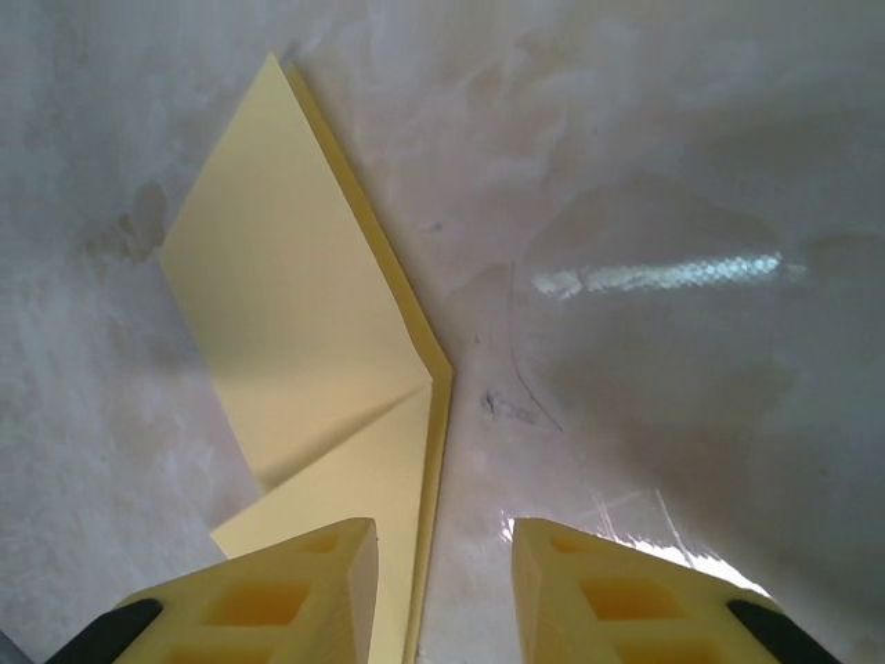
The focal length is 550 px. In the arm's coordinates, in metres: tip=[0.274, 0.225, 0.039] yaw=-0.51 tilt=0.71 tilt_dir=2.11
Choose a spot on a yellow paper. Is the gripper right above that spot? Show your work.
Yellow paper: pixel (329, 370)
Where the gripper would land: (531, 486)
Error right in the image ≈ -0.061 m
Error up in the image ≈ 0.020 m
Image right, in the arm's axes = (cos(yaw), sin(yaw)) = (cos(-0.51), sin(-0.51)) = (0.873, -0.488)
Image up, in the arm's axes = (-sin(yaw), cos(yaw)) = (0.488, 0.873)
Move = error right · image right + error up · image up = -0.061 · (0.873, -0.488) + 0.020 · (0.488, 0.873) = (-0.043, 0.047) m
New position = tip + move = (0.274, 0.225) + (-0.043, 0.047) = (0.231, 0.272) m
Distance to move = √((-0.043)² + 0.047²) = 0.064 m
Lined up (within 0.02 m)? 0.064 ≥ 0.02, so no
